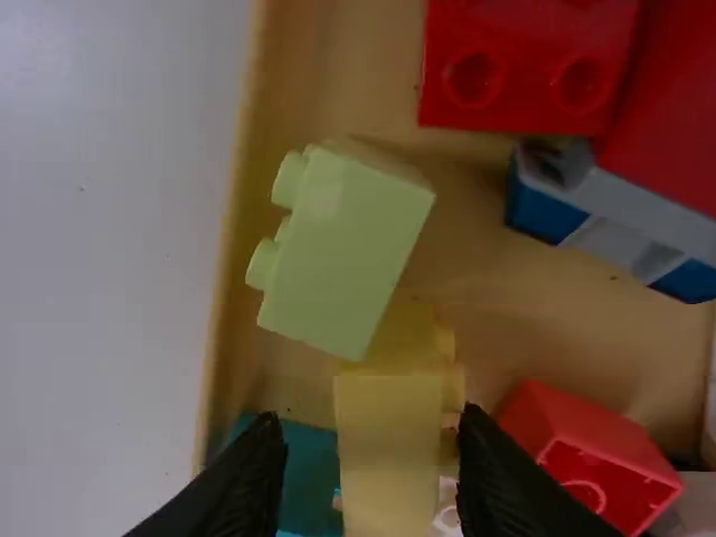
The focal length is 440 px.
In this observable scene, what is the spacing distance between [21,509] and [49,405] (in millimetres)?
47

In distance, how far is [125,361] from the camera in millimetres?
122

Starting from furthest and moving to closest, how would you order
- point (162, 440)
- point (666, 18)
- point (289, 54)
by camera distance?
point (162, 440) → point (289, 54) → point (666, 18)

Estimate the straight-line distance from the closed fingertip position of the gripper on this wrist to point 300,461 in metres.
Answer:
0.029

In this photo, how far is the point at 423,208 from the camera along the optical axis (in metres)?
0.068

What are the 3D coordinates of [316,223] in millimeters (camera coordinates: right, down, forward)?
(-8, -8, 71)

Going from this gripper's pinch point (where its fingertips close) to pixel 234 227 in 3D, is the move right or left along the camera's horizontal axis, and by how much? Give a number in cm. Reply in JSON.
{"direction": "left", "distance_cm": 3.0}

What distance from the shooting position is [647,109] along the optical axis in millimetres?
69

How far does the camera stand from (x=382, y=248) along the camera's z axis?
7.1cm

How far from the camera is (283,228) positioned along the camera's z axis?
0.244 feet

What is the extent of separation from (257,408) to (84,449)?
2.39 inches

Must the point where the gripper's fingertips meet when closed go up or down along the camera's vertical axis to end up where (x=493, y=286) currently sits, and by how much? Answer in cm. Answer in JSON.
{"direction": "up", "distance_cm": 3.1}

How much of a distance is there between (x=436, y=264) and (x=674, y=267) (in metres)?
0.047

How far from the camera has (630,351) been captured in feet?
0.351

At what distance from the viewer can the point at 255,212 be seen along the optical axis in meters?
0.097

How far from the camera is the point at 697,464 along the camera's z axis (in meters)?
0.112

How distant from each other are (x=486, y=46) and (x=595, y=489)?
0.092 metres

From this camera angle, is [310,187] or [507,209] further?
[507,209]

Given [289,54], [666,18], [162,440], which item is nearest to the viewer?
[666,18]

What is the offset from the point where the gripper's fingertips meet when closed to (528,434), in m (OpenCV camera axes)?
(0.037, 0.003, 0.005)

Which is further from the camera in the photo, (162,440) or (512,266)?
(162,440)

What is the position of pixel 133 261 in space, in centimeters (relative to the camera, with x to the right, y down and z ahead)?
(-6.0, -0.3, 11.1)

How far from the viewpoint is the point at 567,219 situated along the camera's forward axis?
82 millimetres

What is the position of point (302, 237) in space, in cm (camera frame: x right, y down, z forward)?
(-1.1, -0.6, 7.2)

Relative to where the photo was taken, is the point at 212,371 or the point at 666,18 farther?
the point at 212,371

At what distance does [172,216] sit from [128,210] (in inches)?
0.44
